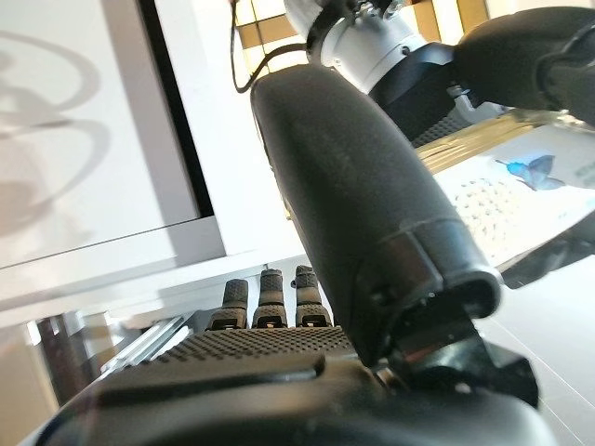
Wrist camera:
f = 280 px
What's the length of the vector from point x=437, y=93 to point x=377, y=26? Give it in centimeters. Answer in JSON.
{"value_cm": 5.4}
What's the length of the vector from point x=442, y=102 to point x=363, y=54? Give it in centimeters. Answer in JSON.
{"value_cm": 5.7}
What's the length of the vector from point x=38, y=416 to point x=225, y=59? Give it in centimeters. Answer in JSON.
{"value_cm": 58.2}
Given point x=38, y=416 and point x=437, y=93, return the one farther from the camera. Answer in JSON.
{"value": "point x=38, y=416"}
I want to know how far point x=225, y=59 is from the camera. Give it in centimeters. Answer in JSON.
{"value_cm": 31.1}
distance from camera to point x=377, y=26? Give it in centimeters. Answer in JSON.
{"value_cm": 16.9}
